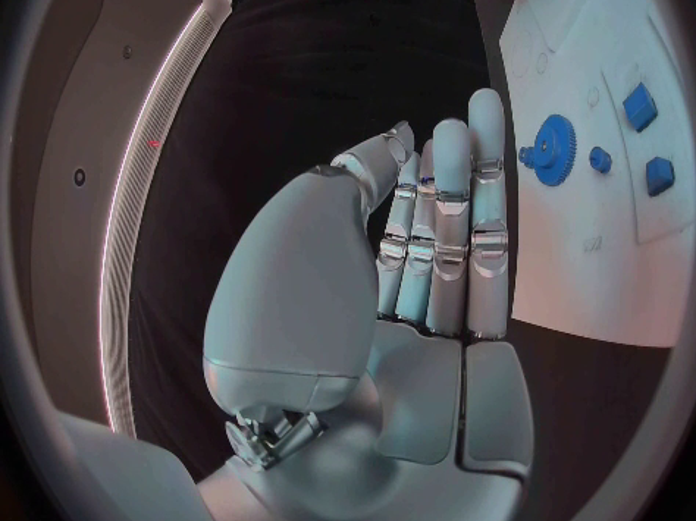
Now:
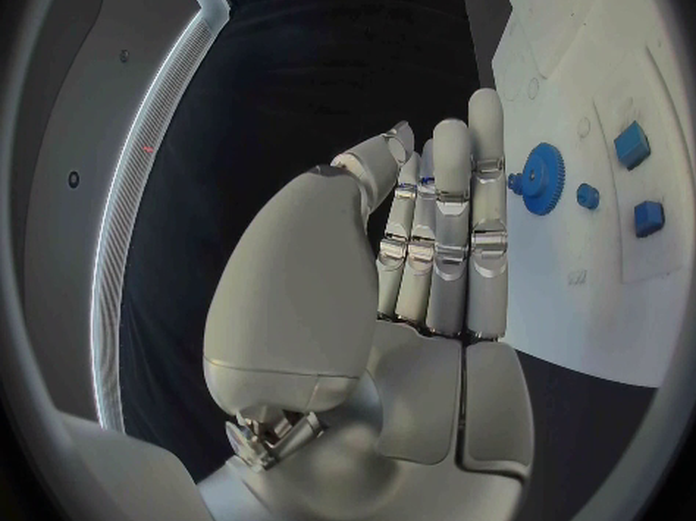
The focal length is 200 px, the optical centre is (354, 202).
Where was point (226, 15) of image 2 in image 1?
[229, 7]
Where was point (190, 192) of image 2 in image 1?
[197, 184]
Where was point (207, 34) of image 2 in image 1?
[210, 27]
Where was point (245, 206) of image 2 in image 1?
[253, 194]
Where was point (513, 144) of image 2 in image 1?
[523, 119]
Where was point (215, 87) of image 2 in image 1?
[219, 79]
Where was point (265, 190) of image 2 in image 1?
[272, 177]
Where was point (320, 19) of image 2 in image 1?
[324, 7]
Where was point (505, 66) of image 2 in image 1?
[513, 44]
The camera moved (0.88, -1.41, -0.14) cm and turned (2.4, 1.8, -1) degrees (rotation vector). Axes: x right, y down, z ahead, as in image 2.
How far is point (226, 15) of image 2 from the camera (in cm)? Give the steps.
Same point in image 1: (229, 7)
Lens distortion: too large to triangulate
Depth by eye ≈ 112.9 cm
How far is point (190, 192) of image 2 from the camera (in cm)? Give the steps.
Same point in image 1: (197, 184)
Lens distortion: too large to triangulate
Depth by eye ≈ 81.4 cm
